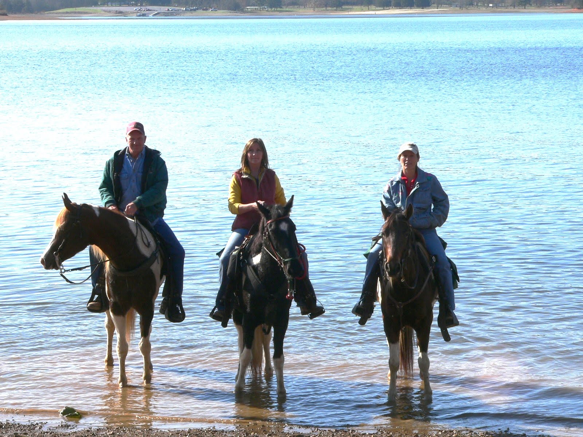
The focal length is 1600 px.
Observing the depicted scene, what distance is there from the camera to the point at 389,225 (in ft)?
46.2

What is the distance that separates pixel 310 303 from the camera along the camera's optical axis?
51.6 ft

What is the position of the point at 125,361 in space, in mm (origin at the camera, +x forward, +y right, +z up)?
(18047, -1874, -1615)

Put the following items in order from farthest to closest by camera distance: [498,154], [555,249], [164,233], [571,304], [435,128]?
[435,128] → [498,154] → [555,249] → [571,304] → [164,233]

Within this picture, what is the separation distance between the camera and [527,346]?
19.3 meters

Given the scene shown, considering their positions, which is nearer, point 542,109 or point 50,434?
point 50,434

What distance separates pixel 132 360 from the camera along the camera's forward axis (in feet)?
61.6

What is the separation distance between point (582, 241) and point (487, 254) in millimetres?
2383

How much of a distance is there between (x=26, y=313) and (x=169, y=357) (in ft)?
12.6

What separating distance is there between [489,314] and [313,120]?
42.5 metres

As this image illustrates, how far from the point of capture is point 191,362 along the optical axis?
18.6 m

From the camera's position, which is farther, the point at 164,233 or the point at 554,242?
the point at 554,242

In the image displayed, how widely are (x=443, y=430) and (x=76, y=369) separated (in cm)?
529

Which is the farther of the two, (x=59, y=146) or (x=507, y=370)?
(x=59, y=146)

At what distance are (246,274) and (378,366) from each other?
329 cm

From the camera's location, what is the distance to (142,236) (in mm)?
16266

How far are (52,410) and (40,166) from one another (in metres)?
29.9

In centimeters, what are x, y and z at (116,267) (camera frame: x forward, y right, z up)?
(1590, -175, -48)

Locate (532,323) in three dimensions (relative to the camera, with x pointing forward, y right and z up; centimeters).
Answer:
(2087, 314, -138)

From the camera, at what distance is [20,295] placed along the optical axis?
77.7 ft

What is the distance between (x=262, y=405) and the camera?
51.9 ft

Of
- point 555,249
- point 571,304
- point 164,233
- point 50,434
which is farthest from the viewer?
point 555,249

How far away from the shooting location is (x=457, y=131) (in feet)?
186
